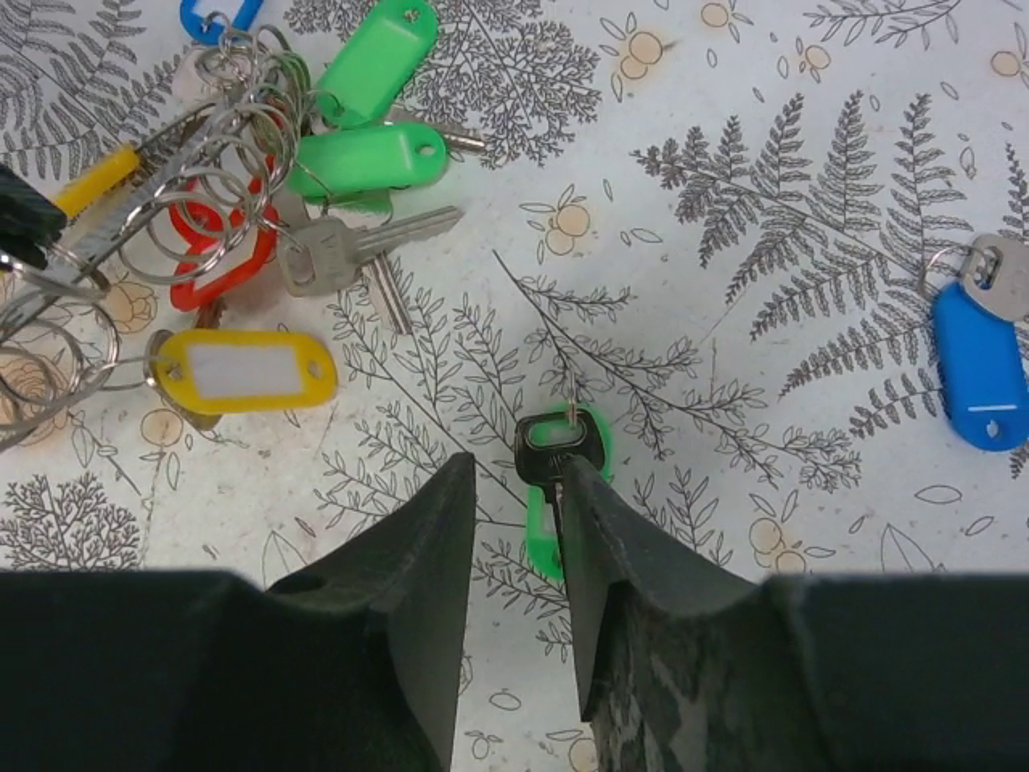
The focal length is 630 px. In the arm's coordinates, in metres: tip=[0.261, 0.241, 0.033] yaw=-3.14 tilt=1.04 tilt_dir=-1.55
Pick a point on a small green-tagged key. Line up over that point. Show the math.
Small green-tagged key: pixel (549, 441)
Where the gripper would land: (521, 475)
Error right in the picture ≈ 0.007 m
Error up in the picture ≈ 0.009 m
Picture right, in the arm's axes = (cos(yaw), sin(yaw)) = (cos(-3.14), sin(-3.14)) = (-1.000, -0.002)
Picture up, in the arm's axes = (-sin(yaw), cos(yaw)) = (0.002, -1.000)
Move = error right × picture right + error up × picture up = 0.007 × (-1.000, -0.002) + 0.009 × (0.002, -1.000) = (-0.007, -0.009) m
New position = tip + move = (0.261, 0.241) + (-0.007, -0.009) = (0.254, 0.232) m
Length of the move = √((-0.007)² + (-0.009)²) = 0.011 m
Lined up before the move (within 0.02 m)? 0.011 < 0.02, so yes
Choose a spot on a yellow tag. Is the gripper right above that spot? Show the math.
Yellow tag: pixel (216, 370)
Where the gripper would land: (521, 475)
Error right in the picture ≈ -0.074 m
Error up in the picture ≈ 0.024 m
Picture right, in the arm's axes = (cos(yaw), sin(yaw)) = (cos(-3.14), sin(-3.14)) = (-1.000, -0.002)
Picture up, in the arm's axes = (-sin(yaw), cos(yaw)) = (0.002, -1.000)
Move = error right × picture right + error up × picture up = -0.074 × (-1.000, -0.002) + 0.024 × (0.002, -1.000) = (0.074, -0.024) m
New position = tip + move = (0.261, 0.241) + (0.074, -0.024) = (0.335, 0.217) m
Length of the move = √(0.074² + (-0.024)²) = 0.078 m
Lined up (within 0.02 m)? 0.078 ≥ 0.02, so no
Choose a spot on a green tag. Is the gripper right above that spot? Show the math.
Green tag: pixel (383, 52)
Where the gripper would land: (521, 475)
Error right in the picture ≈ -0.043 m
Error up in the picture ≈ 0.127 m
Picture right, in the arm's axes = (cos(yaw), sin(yaw)) = (cos(-3.14), sin(-3.14)) = (-1.000, -0.002)
Picture up, in the arm's axes = (-sin(yaw), cos(yaw)) = (0.002, -1.000)
Move = error right × picture right + error up × picture up = -0.043 × (-1.000, -0.002) + 0.127 × (0.002, -1.000) = (0.043, -0.127) m
New position = tip + move = (0.261, 0.241) + (0.043, -0.127) = (0.304, 0.114) m
Length of the move = √(0.043² + (-0.127)²) = 0.134 m
Lined up (within 0.02 m)? 0.134 ≥ 0.02, so no
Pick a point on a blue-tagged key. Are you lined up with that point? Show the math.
Blue-tagged key: pixel (981, 357)
Where the gripper would land: (521, 475)
Error right in the picture ≈ 0.127 m
Error up in the picture ≈ 0.032 m
Picture right, in the arm's axes = (cos(yaw), sin(yaw)) = (cos(-3.14), sin(-3.14)) = (-1.000, -0.002)
Picture up, in the arm's axes = (-sin(yaw), cos(yaw)) = (0.002, -1.000)
Move = error right × picture right + error up × picture up = 0.127 × (-1.000, -0.002) + 0.032 × (0.002, -1.000) = (-0.127, -0.032) m
New position = tip + move = (0.261, 0.241) + (-0.127, -0.032) = (0.134, 0.209) m
Length of the move = √((-0.127)² + (-0.032)²) = 0.131 m
Lined up (within 0.02 m)? 0.131 ≥ 0.02, so no
